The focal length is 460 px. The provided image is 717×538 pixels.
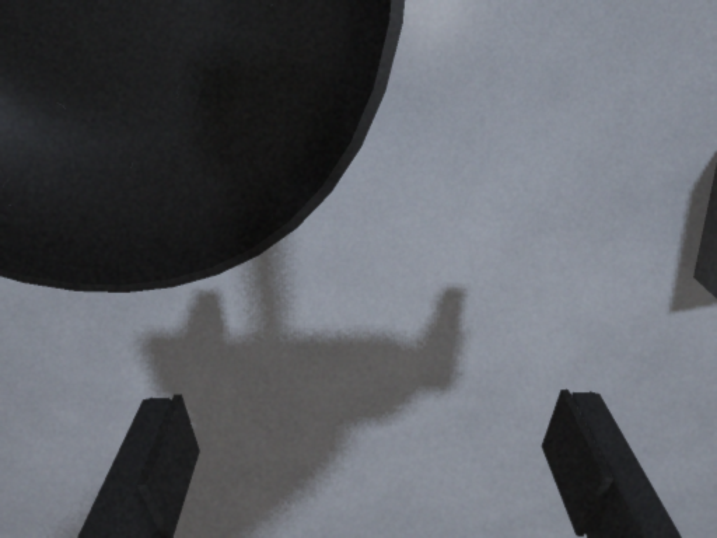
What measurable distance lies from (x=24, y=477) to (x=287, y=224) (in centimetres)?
24.7

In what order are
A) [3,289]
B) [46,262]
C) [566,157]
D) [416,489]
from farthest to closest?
[416,489] > [3,289] > [566,157] > [46,262]

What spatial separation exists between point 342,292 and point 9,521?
27.0cm

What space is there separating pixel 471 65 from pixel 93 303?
17.2 cm

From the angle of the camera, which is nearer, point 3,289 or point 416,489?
point 3,289

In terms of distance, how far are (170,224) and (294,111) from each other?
5.4cm

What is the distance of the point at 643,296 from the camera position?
0.196 m

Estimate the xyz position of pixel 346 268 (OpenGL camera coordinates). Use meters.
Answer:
(-0.005, 0.000, -0.185)

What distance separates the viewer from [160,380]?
0.716 ft

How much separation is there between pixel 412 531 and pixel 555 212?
23.4cm

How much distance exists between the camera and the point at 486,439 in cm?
24.8

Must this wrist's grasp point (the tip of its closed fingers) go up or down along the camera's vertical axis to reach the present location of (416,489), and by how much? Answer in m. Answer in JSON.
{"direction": "down", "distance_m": 0.093}

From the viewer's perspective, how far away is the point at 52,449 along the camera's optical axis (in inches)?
9.65

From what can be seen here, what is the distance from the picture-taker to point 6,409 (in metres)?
0.227

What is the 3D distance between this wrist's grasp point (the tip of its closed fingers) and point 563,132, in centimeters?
11.5

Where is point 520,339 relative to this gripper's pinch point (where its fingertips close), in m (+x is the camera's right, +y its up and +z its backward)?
(0.070, 0.005, -0.095)

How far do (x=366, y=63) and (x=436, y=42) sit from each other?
40mm

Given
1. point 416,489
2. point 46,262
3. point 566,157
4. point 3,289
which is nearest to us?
point 46,262

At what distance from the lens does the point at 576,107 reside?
15.2 centimetres

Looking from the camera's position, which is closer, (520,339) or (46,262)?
(46,262)

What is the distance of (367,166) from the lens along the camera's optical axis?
0.162 meters

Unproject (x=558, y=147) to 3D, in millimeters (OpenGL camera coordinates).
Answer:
(69, 42, -159)

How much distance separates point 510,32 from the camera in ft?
0.457

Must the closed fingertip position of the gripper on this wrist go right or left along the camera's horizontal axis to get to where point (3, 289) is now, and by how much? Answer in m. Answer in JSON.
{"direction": "left", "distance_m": 0.147}

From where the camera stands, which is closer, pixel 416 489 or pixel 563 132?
pixel 563 132

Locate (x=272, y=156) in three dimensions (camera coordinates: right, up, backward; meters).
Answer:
(-0.026, 0.034, -0.139)

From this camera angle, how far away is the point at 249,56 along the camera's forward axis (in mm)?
136
